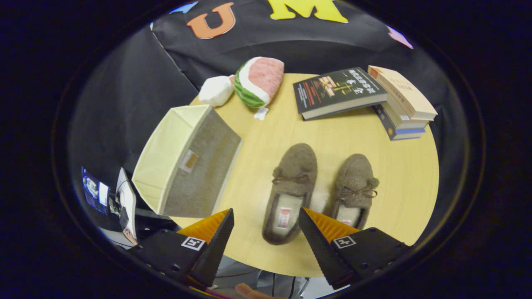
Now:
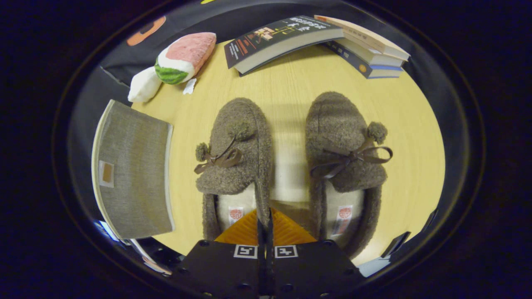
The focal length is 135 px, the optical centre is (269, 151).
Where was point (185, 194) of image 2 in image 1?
[240, 193]
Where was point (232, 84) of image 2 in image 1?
[296, 125]
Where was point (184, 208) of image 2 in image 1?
[233, 202]
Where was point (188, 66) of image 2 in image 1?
[266, 97]
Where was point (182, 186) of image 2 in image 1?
[239, 187]
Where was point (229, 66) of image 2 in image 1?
[299, 112]
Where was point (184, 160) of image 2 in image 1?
[248, 170]
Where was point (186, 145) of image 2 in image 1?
[252, 159]
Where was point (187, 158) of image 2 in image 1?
[251, 169]
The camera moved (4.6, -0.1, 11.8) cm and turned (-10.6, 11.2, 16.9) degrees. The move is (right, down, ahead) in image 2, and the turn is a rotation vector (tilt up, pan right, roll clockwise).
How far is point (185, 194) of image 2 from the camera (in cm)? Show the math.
In image 1: (240, 193)
Lens distortion: too large to triangulate
Depth ≈ 19.4 cm
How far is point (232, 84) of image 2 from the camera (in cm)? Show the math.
In image 1: (296, 125)
Lens distortion: too large to triangulate
Depth ≈ 23.7 cm
